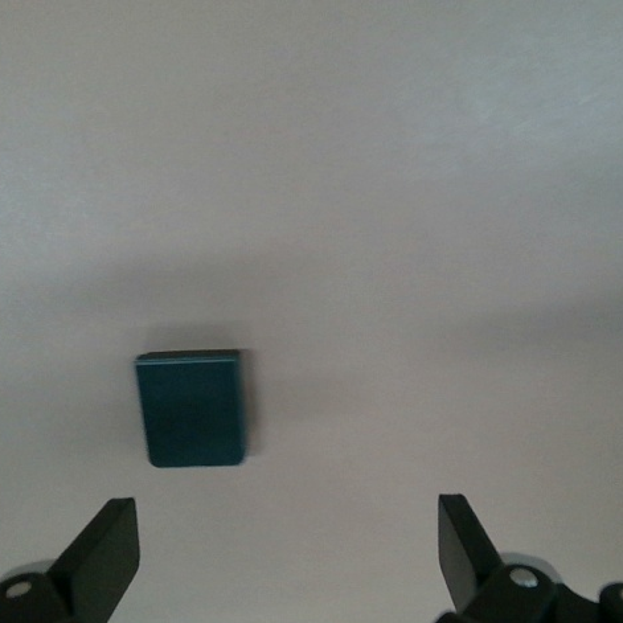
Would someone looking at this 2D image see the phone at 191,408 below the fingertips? No.
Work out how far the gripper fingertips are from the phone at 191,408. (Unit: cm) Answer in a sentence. Measured from the fingertips, the phone at 191,408 is 20.4 cm away.
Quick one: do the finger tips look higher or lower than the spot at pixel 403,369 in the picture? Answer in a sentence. The finger tips are lower in the picture.
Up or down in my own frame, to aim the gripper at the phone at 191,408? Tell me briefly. The gripper should go down.
